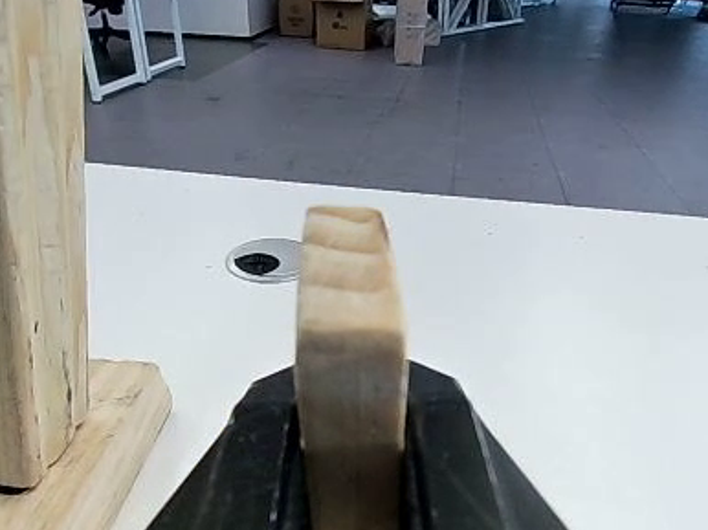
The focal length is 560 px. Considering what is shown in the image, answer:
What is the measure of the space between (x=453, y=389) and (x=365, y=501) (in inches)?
0.79

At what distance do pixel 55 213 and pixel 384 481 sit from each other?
0.121 metres

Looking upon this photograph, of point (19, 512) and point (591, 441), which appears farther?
point (591, 441)

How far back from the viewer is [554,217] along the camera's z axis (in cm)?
36.8

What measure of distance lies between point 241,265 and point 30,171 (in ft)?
0.561

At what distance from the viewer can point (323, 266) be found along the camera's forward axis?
71 mm

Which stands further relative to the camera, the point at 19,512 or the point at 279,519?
the point at 19,512

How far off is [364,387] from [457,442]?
1.4 centimetres

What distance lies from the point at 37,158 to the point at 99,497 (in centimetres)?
9.8

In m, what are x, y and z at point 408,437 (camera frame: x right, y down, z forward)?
(0.007, 0.021, 0.067)

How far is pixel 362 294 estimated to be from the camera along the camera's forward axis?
0.215 ft

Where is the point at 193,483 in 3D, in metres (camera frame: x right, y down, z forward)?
(-0.018, 0.025, 0.061)

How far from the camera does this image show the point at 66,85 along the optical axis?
144 mm

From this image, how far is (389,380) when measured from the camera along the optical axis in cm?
6.1

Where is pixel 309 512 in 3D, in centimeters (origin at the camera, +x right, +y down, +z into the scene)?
(-0.6, 3.1, 6.6)

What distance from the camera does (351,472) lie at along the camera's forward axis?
65 millimetres

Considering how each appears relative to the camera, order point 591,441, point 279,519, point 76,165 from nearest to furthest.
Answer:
point 279,519 → point 76,165 → point 591,441

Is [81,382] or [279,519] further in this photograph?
[81,382]

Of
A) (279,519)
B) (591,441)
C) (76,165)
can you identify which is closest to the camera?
(279,519)

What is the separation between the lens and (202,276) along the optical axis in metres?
0.295

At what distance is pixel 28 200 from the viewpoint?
0.137 metres

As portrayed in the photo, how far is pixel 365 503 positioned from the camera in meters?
0.066

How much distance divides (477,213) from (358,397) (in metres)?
0.320
